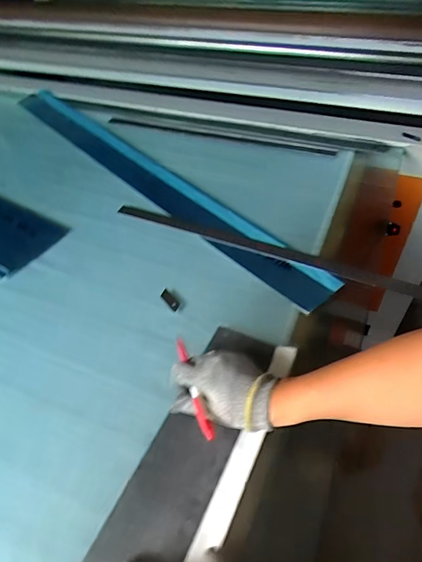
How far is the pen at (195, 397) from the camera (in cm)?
47.9
